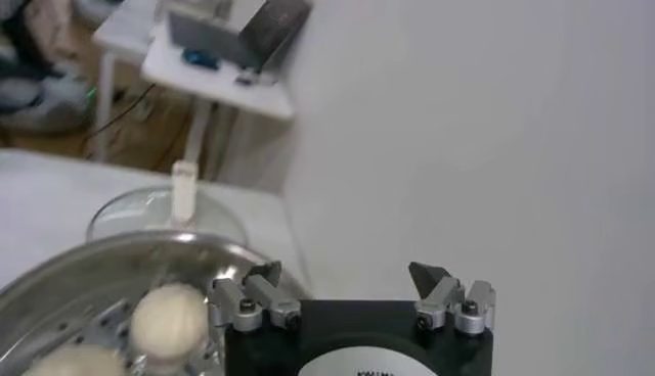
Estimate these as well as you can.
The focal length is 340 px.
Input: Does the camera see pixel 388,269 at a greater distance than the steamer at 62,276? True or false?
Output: true
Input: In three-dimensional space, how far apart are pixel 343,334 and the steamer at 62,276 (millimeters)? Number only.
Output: 326
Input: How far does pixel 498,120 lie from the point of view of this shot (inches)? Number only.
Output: 14.1
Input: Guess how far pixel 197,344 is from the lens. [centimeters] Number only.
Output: 34.8
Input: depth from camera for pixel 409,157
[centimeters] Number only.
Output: 47.8
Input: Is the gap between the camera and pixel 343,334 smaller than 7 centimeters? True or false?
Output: false
